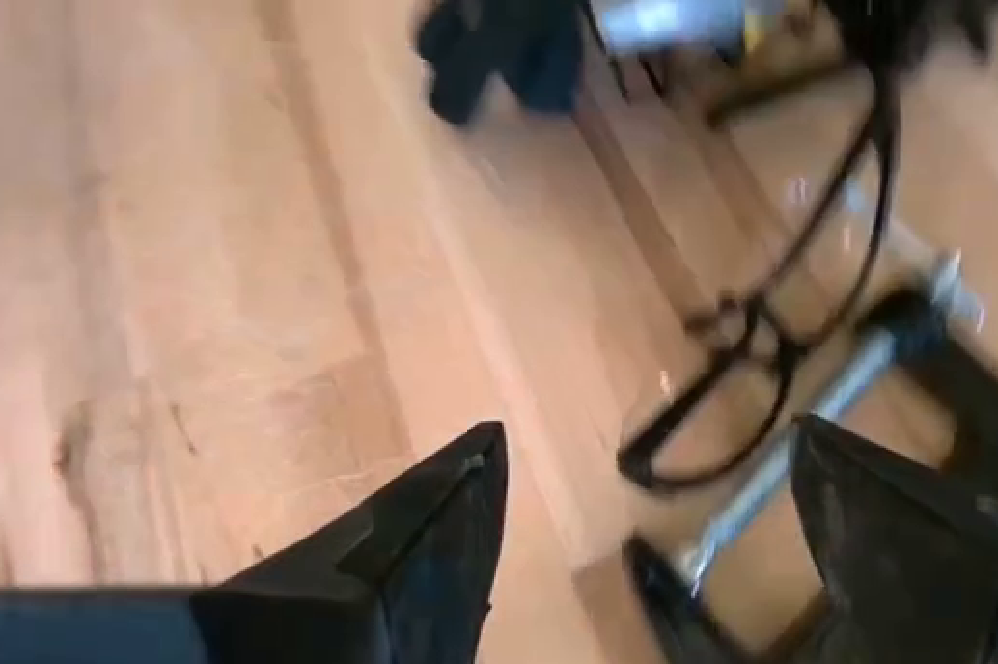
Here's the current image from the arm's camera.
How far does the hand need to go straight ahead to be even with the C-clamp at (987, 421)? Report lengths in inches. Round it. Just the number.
4
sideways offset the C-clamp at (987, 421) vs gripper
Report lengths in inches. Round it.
5 to the right
